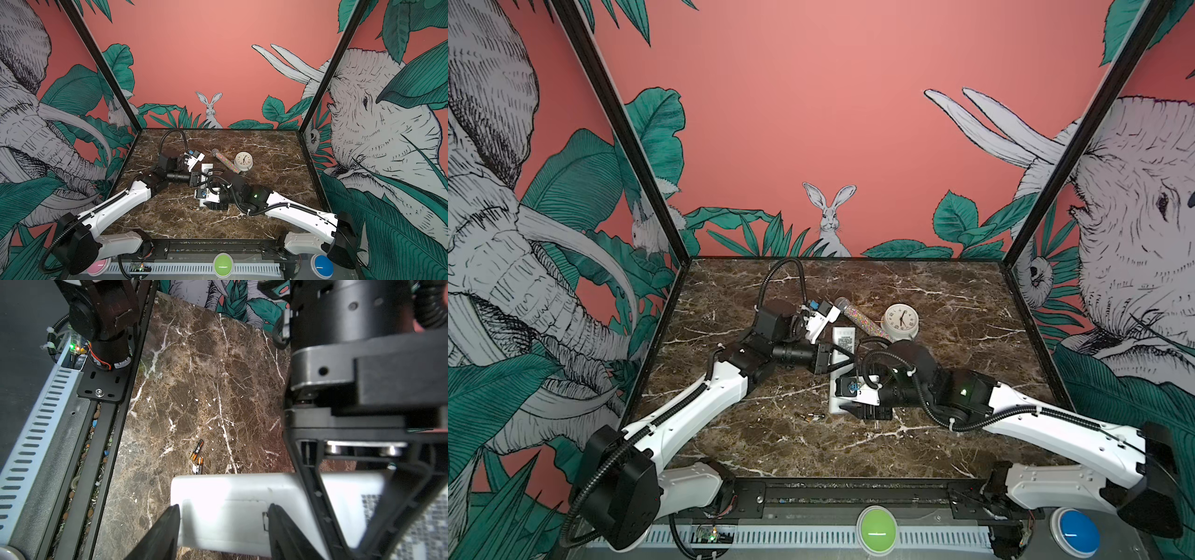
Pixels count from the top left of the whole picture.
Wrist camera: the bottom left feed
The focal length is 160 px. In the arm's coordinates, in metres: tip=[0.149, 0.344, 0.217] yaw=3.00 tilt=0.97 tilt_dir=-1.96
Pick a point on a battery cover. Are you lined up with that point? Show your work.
Battery cover: at (225, 519)
Where the gripper would land, going straight down: (214, 514)
Error right in the image ~ 0.007 m
Error up in the image ~ -0.003 m
Image right, in the arm's axes = (cos(yaw), sin(yaw)) = (cos(3.00), sin(3.00)) = (-0.990, 0.141)
Image up, in the arm's axes = (-sin(yaw), cos(yaw)) = (-0.141, -0.990)
Move = error right * image right + error up * image up = 0.007 * (-0.990, 0.141) + (-0.003) * (-0.141, -0.990) = (-0.007, 0.004) m
Goal = tip + move = (0.149, 0.344) + (-0.007, 0.004) = (0.142, 0.348) m
Distance to move = sqrt((-0.007)**2 + 0.004**2) = 0.008 m
Lined up (within 0.02 m)? 0.008 < 0.02, so yes
